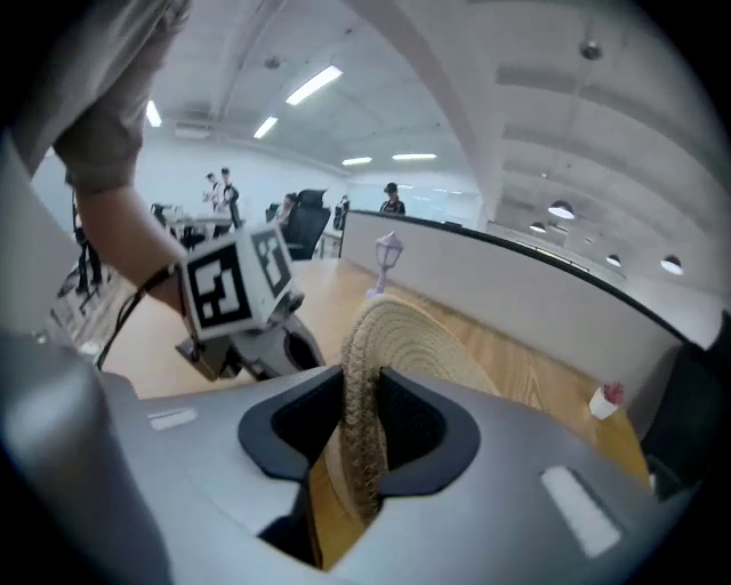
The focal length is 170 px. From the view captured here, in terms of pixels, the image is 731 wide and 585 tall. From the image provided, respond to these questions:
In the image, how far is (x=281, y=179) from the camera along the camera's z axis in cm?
498.8

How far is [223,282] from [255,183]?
646.1cm

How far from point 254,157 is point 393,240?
639.4 cm

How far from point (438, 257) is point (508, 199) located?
7.36 metres

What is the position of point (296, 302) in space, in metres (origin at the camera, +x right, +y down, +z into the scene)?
(-0.071, 0.017, 0.176)

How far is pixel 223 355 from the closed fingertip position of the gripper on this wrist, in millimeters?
107

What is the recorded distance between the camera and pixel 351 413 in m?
0.09

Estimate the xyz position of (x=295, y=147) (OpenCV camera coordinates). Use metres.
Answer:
(-2.273, -4.629, 4.639)

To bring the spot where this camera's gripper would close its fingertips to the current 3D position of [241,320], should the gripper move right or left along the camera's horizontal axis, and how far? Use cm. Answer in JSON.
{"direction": "left", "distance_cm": 7.6}

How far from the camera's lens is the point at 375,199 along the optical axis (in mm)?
5813

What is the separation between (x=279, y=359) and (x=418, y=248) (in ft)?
1.86

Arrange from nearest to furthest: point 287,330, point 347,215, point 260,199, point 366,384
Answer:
point 366,384, point 287,330, point 347,215, point 260,199

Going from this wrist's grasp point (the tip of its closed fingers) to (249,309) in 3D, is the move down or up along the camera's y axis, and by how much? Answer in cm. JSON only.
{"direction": "up", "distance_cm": 3.7}

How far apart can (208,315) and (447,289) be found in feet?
1.95

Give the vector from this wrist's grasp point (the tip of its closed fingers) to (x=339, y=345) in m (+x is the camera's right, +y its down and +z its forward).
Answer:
(-0.035, 0.054, 0.193)

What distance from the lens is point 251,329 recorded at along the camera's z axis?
13.3 cm

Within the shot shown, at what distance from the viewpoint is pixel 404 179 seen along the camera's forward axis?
5.13 meters

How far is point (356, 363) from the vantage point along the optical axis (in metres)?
0.10

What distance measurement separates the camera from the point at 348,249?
847 mm

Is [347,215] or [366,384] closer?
[366,384]

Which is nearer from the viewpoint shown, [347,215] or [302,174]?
[347,215]

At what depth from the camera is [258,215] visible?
198.36 inches

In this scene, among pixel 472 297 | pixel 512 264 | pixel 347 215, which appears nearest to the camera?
pixel 512 264

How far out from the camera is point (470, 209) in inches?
165.81

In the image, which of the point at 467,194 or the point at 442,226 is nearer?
the point at 442,226

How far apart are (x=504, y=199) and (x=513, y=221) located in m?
0.88

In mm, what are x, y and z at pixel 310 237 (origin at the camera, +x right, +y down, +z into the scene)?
(-436, -403, 1354)
